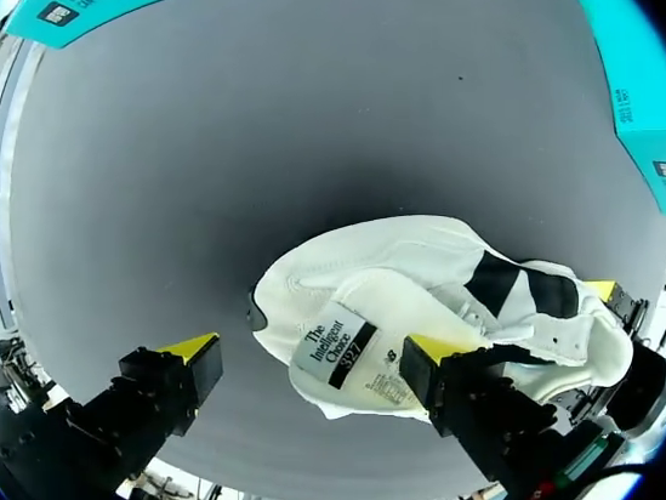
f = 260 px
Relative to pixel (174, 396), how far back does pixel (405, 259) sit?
94 millimeters
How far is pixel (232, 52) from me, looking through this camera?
138 millimeters
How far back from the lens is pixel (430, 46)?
136 millimeters
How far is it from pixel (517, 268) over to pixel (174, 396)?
227 millimeters
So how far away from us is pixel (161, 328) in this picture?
189 millimeters
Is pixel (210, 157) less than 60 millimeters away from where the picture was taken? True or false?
false
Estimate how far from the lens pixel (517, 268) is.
167 millimeters
